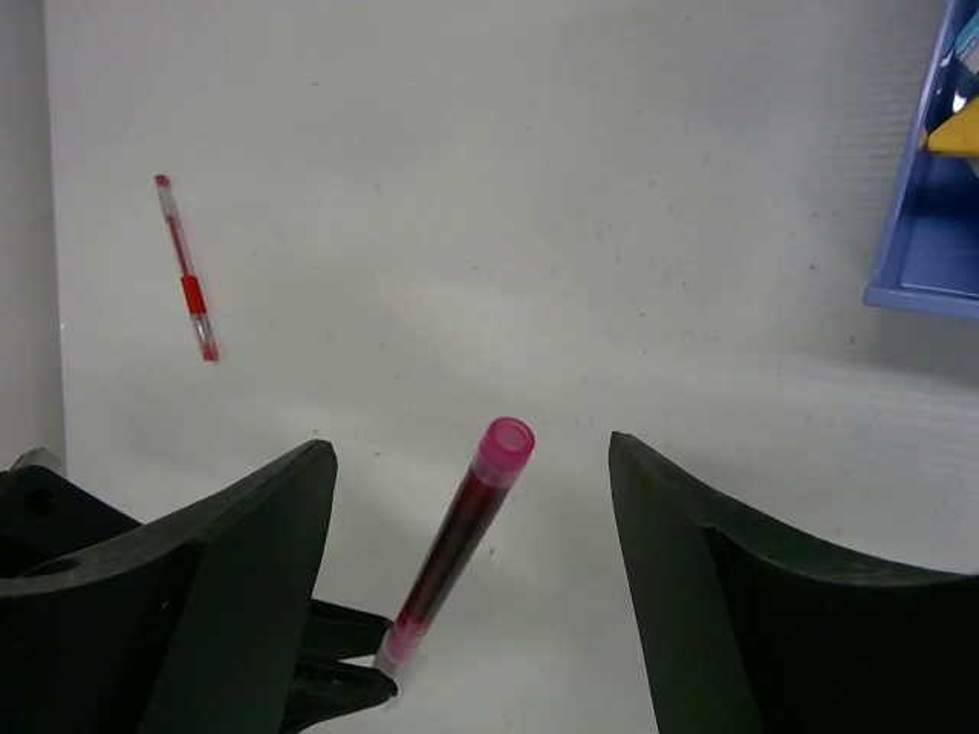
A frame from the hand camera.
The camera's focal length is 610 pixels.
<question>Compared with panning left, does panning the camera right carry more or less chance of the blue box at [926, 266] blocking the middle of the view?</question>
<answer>more</answer>
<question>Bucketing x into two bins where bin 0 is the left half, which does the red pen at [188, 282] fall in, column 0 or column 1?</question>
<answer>column 0</answer>
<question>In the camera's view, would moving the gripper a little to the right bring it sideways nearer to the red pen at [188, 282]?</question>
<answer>no</answer>
